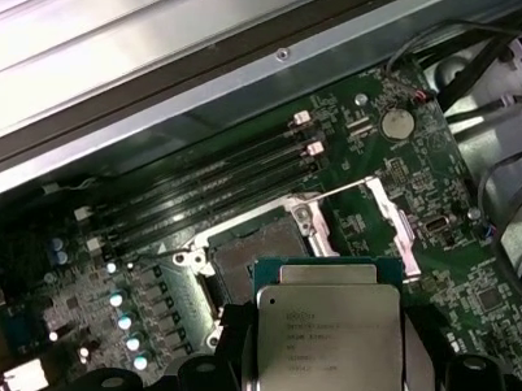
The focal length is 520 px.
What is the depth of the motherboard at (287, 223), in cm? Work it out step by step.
True span: about 29.8 cm
Opposite edges: (12, 225), (486, 223)
Apparent span = sqrt((486 - 12)^2 + (225 - 223)^2) = 474 px
Depth = focal length * true span / apparent span = 520 * 29.8 / 474 = 32.7 cm
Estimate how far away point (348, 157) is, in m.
0.328
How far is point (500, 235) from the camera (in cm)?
29.4
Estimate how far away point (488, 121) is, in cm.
34.2
